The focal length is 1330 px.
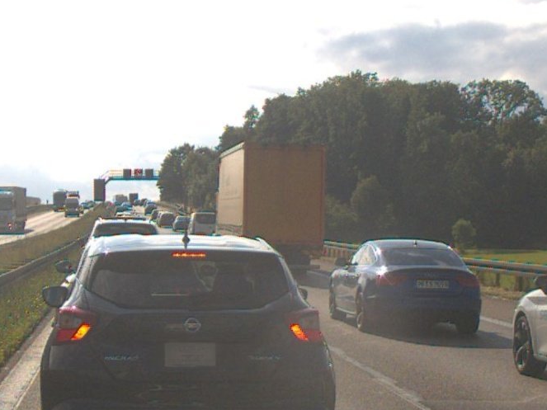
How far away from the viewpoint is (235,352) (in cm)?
750

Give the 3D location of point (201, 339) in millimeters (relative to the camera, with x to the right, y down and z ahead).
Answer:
(-400, 713, 7384)

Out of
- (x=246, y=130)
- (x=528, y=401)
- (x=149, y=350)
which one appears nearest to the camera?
(x=149, y=350)

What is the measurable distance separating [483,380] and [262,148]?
1090 inches

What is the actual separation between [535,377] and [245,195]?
2679 cm

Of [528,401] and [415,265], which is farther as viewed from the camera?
[415,265]

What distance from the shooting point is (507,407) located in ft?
38.3

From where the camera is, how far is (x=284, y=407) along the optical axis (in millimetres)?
7499

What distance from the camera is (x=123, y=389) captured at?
7528 millimetres

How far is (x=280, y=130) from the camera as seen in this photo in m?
41.3

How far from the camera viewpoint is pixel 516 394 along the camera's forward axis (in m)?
12.8

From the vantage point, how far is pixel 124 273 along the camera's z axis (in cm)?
753

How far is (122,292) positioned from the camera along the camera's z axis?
7.62m

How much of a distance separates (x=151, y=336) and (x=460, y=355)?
32.9 ft

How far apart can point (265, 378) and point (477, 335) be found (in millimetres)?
13085

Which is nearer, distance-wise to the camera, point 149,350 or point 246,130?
point 149,350

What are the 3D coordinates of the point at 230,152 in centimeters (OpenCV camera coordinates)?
(-135, -156, 4125)

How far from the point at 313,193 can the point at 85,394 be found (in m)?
34.1

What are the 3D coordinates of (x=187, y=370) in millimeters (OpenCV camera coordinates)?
(-474, 875, 7353)

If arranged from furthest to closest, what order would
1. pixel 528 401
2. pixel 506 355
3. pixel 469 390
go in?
pixel 506 355 → pixel 469 390 → pixel 528 401

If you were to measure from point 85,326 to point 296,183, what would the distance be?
33.9 m

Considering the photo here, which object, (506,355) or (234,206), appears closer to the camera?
(506,355)

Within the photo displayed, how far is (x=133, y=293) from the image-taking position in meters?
7.52
